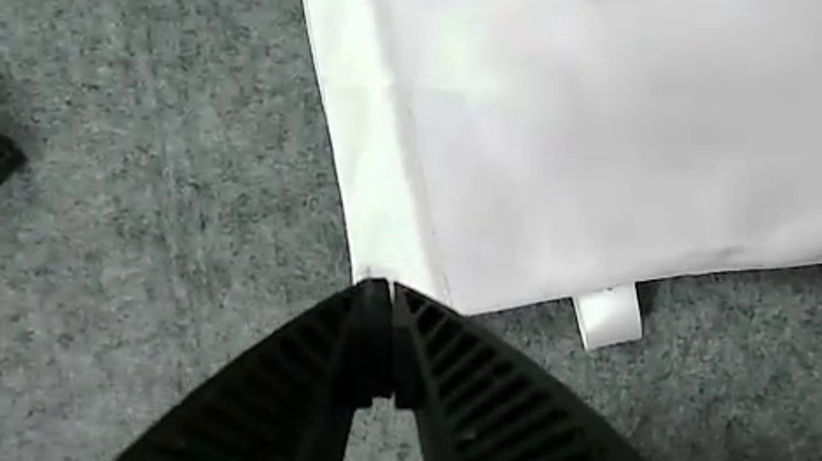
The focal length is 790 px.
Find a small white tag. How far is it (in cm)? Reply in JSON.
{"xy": [606, 315], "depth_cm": 18.9}
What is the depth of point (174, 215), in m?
0.208
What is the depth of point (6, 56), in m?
0.213
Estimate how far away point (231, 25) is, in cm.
20.4
